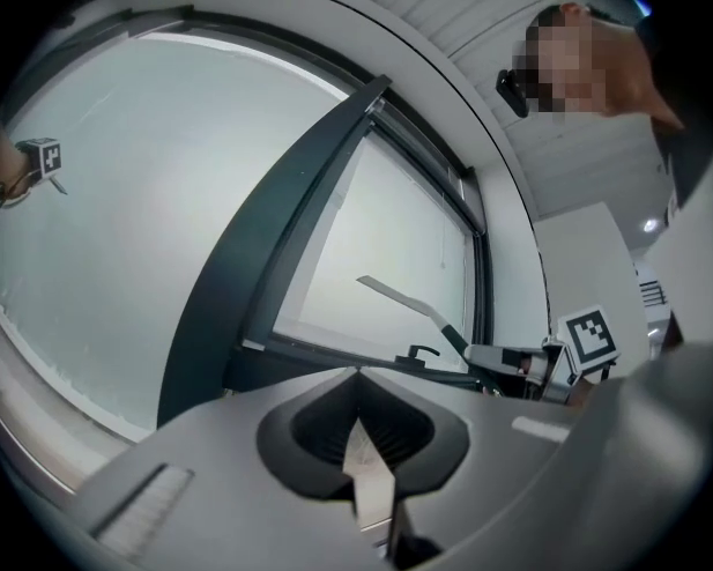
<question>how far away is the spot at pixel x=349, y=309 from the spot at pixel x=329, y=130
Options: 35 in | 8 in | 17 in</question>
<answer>17 in</answer>
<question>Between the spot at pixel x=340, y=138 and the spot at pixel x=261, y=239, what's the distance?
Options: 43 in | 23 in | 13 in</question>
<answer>13 in</answer>
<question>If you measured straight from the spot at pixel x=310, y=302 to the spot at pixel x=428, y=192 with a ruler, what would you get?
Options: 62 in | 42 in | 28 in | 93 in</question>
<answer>28 in</answer>
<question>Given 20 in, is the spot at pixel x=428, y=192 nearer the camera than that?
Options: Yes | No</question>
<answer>No</answer>
